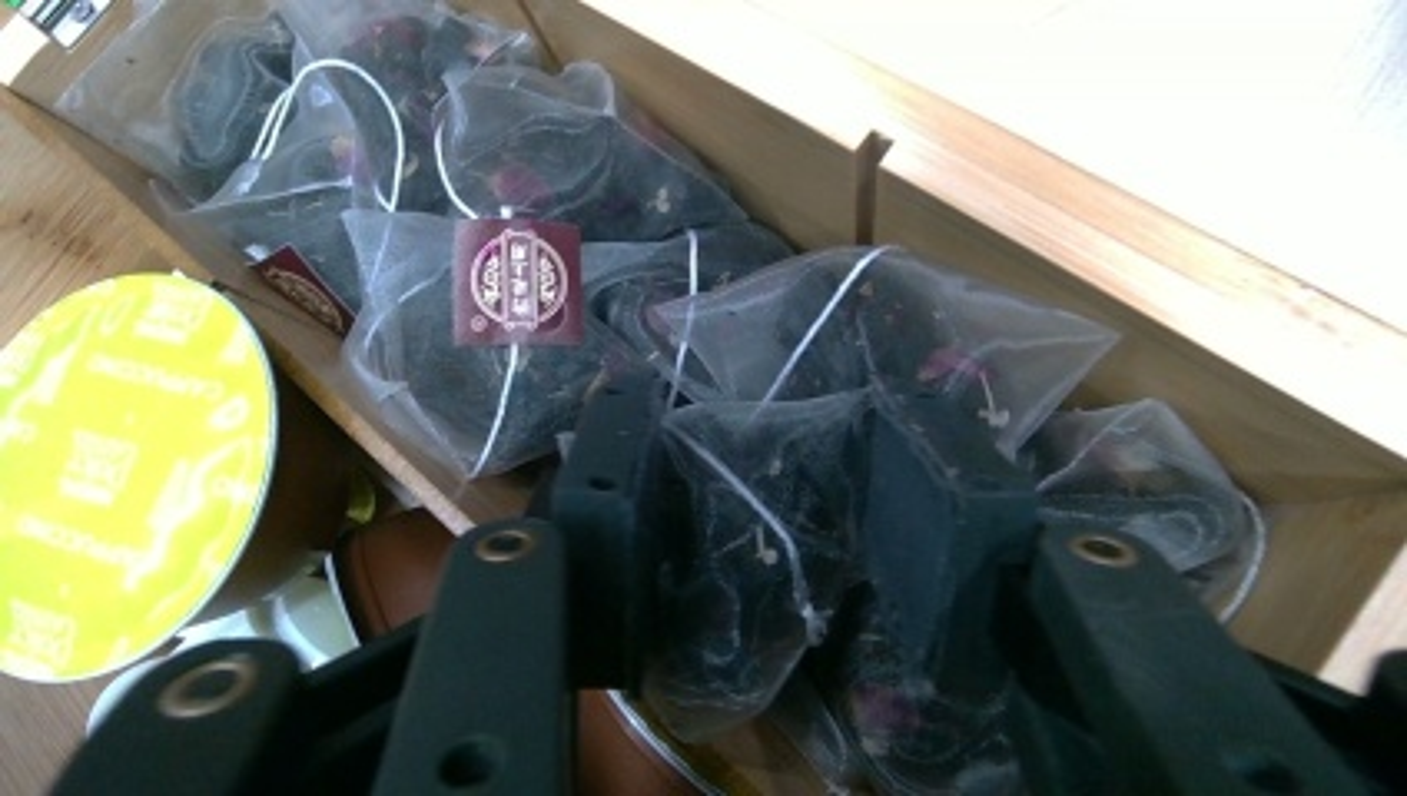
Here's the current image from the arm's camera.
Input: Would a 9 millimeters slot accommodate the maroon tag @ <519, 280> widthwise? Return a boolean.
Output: False
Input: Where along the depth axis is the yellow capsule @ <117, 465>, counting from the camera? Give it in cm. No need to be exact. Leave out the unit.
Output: 9
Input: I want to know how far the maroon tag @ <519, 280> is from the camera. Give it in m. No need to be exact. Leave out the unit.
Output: 0.11
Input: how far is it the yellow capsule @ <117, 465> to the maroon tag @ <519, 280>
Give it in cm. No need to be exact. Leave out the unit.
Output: 6
